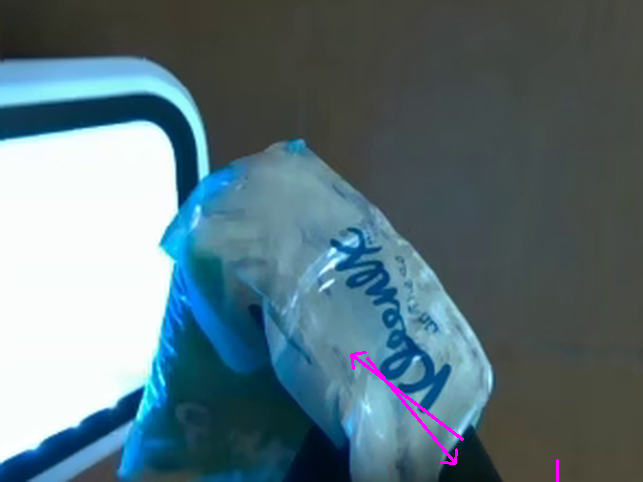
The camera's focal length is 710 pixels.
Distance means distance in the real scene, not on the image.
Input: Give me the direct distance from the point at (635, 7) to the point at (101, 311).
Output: They're about 16.2 cm apart.
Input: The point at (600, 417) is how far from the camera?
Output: It's 22.9 cm away.
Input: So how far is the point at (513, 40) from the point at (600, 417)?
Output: About 12.7 cm, straight-line.
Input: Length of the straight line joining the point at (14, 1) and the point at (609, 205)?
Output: 20.2 cm
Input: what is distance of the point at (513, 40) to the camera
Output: About 20.3 cm from the camera.
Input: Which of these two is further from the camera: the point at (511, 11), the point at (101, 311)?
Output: The point at (511, 11), I'd say.
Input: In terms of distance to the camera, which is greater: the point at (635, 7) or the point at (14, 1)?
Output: My answer is the point at (14, 1).
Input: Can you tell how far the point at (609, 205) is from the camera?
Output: Roughly 20.8 cm.
